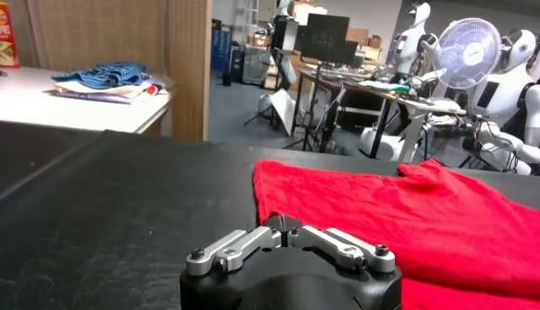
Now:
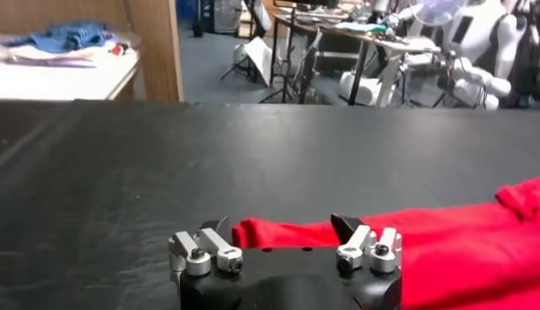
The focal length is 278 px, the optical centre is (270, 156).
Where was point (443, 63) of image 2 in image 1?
[469, 125]
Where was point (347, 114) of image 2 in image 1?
[372, 167]
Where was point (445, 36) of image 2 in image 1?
[470, 100]
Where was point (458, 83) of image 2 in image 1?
[485, 146]
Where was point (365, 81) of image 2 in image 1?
[387, 137]
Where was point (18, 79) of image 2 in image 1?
[59, 109]
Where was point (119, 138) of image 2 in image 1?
[140, 170]
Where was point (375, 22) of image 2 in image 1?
[398, 82]
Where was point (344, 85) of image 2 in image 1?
[365, 140]
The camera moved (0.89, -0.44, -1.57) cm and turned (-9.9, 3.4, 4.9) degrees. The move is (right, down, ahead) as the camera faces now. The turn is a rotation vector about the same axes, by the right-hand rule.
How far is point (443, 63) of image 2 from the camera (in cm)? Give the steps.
In image 1: (469, 125)
Lens distortion: small
Corrected for the turn = (469, 125) rotated by (9.9, -3.4, -4.9) degrees = (447, 61)
Disparity in x = 447 − 443 = 4 px, too small to triangulate
Depth ≈ 149.6 cm
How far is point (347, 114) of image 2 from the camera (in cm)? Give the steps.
In image 1: (372, 167)
Lens distortion: small
Corrected for the turn = (372, 167) rotated by (9.9, -3.4, -4.9) degrees = (353, 111)
Disparity in x = 353 − 347 = 6 px, too small to triangulate
Depth ≈ 60.0 cm
